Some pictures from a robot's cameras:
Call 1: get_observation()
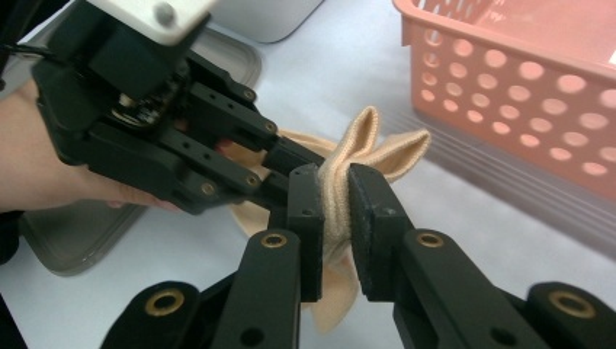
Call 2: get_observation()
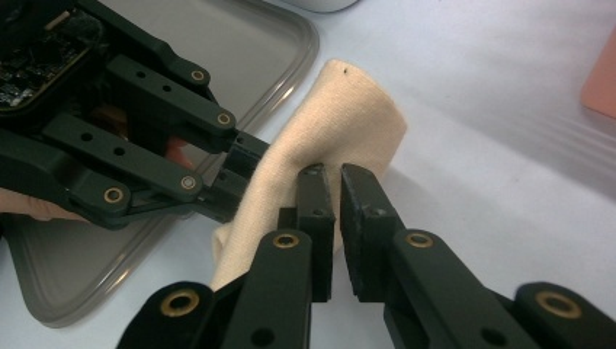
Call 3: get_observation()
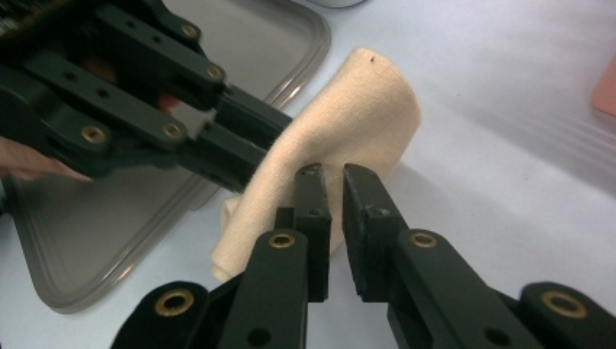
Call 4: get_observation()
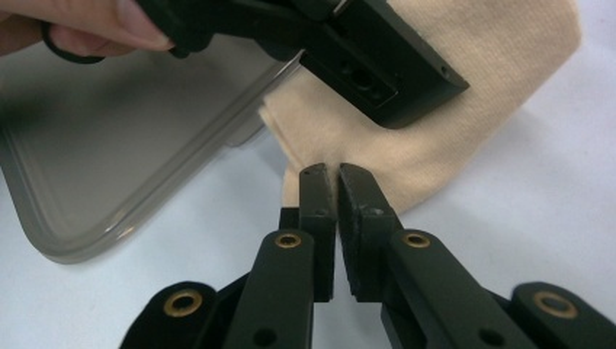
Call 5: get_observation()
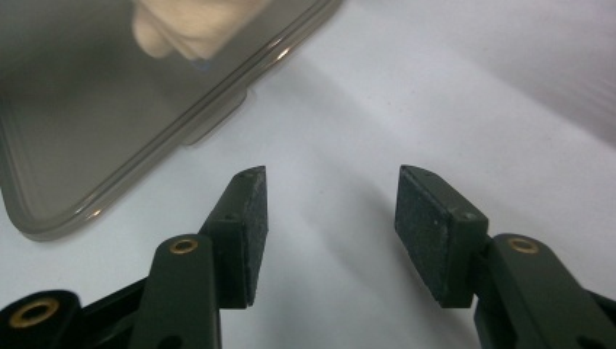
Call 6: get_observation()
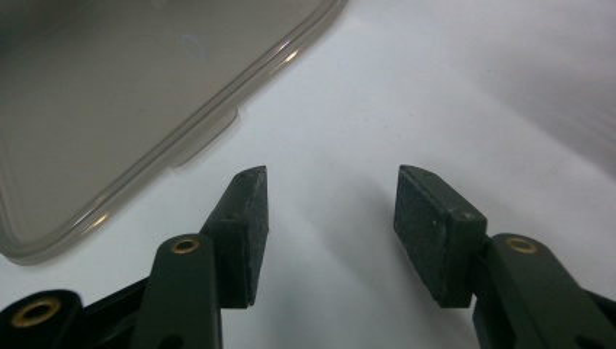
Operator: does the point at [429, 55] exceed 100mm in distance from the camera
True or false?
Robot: true
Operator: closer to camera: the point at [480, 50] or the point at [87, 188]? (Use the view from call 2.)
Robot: Looking at the point at [480, 50] and the point at [87, 188], the camera sits closer to the point at [87, 188].
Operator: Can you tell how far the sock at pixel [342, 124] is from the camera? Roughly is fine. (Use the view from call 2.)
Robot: The depth of the sock at pixel [342, 124] is 88mm.
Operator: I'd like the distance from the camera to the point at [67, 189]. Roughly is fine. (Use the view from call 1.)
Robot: The camera depth at the point at [67, 189] is 154mm.
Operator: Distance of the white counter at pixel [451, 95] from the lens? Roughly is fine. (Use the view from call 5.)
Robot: From the look of it, the white counter at pixel [451, 95] is 136mm from the camera.
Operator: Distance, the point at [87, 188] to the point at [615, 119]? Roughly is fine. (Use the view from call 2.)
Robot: distance from the point at [87, 188] to the point at [615, 119] is roughly 190mm
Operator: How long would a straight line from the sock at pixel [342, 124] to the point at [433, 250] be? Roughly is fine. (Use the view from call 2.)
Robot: The segment joining the sock at pixel [342, 124] and the point at [433, 250] has a length of 42mm.
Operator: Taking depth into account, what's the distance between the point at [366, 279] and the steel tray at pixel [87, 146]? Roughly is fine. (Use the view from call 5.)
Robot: Between the point at [366, 279] and the steel tray at pixel [87, 146], the distance is 171mm.
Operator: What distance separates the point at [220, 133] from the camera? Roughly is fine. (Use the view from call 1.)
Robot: The picture puts the point at [220, 133] at a depth of 176mm.
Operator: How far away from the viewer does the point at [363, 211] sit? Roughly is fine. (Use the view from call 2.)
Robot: Seen from the camera, the point at [363, 211] lies at a depth of 70mm.
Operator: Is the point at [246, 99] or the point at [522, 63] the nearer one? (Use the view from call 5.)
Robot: Of the point at [522, 63] and the point at [246, 99], the one nearer the lens is the point at [522, 63].
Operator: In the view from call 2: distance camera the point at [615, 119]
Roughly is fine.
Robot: The camera sees the point at [615, 119] at a depth of 121mm.
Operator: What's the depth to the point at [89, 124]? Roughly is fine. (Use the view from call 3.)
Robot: Measured from the camera, the point at [89, 124] is 96mm away.
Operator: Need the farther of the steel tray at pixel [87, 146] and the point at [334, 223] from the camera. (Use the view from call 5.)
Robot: Between the steel tray at pixel [87, 146] and the point at [334, 223], the more distant from the lens is the steel tray at pixel [87, 146].
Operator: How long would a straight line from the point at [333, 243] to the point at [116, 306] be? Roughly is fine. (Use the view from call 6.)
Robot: Straight-line distance, the point at [333, 243] to the point at [116, 306]: 78mm.
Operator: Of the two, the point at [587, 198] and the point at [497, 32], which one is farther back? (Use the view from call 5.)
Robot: Of the point at [587, 198] and the point at [497, 32], the one sitting further away is the point at [497, 32].
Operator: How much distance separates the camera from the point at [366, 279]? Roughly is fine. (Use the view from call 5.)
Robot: From the lens, the point at [366, 279] is about 117mm away.
